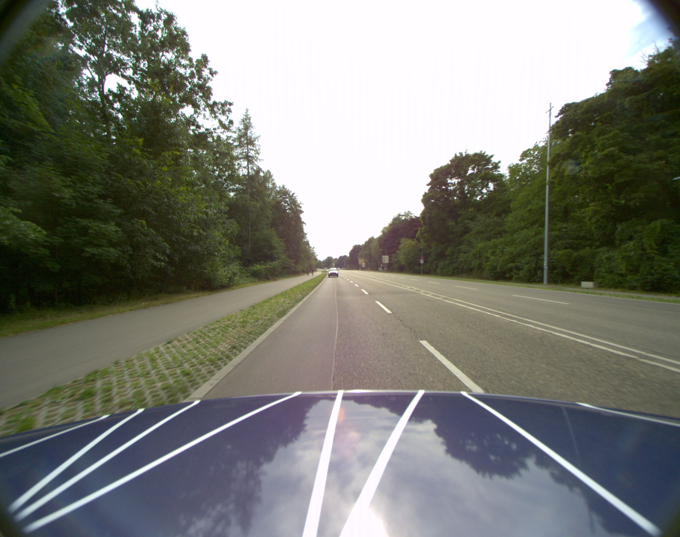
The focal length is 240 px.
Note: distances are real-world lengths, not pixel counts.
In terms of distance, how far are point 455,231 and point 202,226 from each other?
114 ft

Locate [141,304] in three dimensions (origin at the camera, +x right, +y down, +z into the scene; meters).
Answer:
(-9.04, 1.50, 10.78)

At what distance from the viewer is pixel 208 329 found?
6706mm

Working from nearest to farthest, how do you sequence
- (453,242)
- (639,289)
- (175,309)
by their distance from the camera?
(175,309) < (639,289) < (453,242)

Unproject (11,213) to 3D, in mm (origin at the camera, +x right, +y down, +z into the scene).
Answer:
(-9243, -1628, 6684)

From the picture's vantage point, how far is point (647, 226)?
12510mm

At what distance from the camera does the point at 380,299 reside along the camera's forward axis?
1149 centimetres

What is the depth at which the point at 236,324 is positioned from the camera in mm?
7287

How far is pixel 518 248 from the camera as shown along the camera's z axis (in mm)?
21823

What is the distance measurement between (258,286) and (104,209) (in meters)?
13.6

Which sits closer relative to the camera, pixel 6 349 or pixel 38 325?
pixel 6 349

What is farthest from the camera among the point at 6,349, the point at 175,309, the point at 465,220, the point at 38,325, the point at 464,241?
the point at 464,241

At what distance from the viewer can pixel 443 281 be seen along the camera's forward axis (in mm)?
22427

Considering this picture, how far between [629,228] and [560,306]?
34.6 ft

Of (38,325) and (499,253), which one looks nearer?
(38,325)

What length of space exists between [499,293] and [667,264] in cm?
772

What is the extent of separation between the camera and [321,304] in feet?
36.9

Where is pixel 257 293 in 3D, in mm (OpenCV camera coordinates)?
(-5538, 1492, 15809)

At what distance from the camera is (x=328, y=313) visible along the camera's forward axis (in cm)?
875

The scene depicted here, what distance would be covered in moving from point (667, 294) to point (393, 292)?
42.9 feet

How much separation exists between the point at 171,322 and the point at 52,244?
4.38 metres

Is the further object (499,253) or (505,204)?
(505,204)

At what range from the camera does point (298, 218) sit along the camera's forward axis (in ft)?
175
